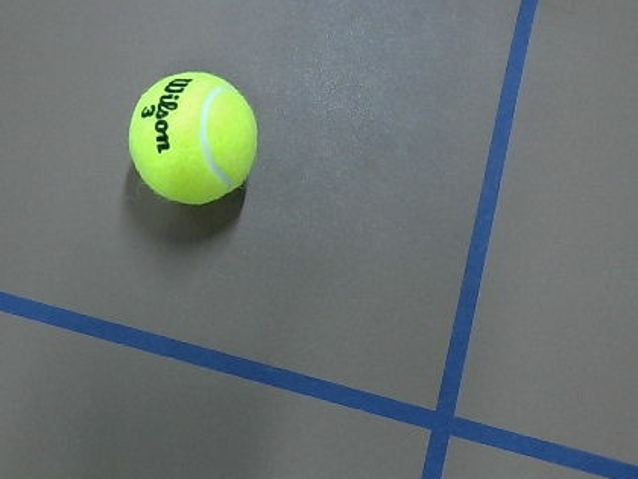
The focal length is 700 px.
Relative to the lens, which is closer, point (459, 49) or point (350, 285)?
point (350, 285)

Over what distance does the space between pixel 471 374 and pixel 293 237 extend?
0.403ft

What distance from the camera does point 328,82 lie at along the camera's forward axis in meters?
0.420

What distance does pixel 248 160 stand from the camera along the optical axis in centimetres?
35.9

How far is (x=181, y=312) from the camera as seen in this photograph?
382mm

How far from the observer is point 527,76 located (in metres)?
0.435

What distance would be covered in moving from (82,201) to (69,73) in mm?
79

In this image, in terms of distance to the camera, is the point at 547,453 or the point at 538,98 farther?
the point at 538,98

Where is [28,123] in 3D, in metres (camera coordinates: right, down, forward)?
(-0.169, -0.067, 0.395)

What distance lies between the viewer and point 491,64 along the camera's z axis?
1.424 feet

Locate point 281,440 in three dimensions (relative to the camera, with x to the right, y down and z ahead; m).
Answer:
(-0.020, 0.107, 0.374)

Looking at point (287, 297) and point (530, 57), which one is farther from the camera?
point (530, 57)

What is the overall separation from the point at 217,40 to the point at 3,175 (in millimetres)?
149

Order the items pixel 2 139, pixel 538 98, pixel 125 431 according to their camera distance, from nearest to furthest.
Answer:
1. pixel 125 431
2. pixel 2 139
3. pixel 538 98

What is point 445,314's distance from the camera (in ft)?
1.306

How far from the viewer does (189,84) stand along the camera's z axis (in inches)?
13.59

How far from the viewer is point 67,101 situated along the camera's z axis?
0.401m

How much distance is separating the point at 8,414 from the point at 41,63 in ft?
0.664

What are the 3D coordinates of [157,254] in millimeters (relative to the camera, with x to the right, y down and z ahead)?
(-91, 9, 388)

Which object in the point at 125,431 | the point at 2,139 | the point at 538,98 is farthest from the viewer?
the point at 538,98

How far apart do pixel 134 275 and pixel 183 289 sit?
0.093 feet

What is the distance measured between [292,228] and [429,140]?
0.098 meters

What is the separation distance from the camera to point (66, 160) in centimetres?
39.3
